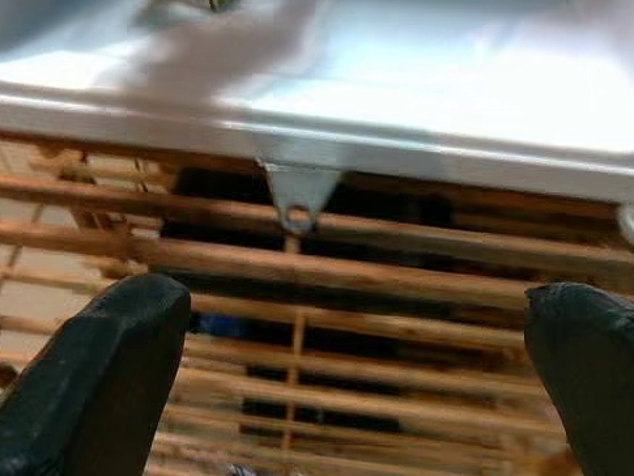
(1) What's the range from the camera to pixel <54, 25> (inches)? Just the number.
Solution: 11.8
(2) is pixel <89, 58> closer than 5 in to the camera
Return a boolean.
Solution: False
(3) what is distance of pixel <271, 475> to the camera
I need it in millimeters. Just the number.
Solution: 760
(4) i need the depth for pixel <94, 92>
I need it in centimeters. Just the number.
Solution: 27.1
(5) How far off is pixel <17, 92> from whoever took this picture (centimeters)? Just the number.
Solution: 27.3
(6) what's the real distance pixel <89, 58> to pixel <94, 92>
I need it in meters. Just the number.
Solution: 0.027
